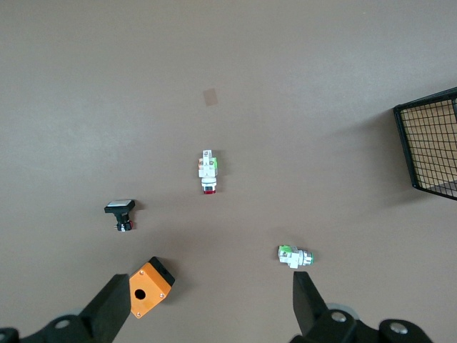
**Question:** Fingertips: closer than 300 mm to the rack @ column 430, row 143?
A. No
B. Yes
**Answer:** A. No

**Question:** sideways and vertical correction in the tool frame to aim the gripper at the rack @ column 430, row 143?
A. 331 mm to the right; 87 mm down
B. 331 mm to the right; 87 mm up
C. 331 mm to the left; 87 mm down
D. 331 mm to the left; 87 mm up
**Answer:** B. 331 mm to the right; 87 mm up

